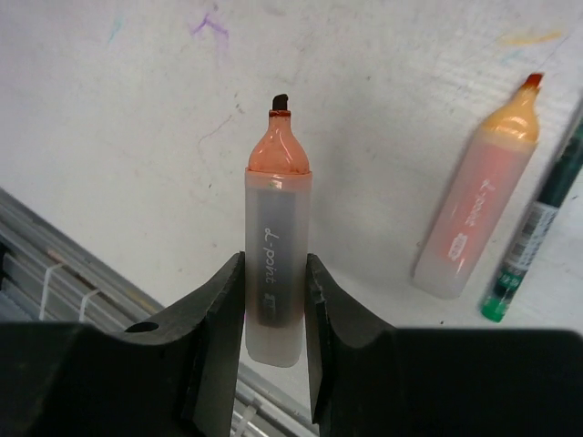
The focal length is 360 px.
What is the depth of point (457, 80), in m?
0.160
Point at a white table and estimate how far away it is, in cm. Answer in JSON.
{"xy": [109, 137], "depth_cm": 25.1}
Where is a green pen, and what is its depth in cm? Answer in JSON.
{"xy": [533, 232], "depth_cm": 15.3}
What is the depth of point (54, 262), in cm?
31.5
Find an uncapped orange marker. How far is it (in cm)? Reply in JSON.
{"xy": [276, 209], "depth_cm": 12.0}
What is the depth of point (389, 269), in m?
0.191
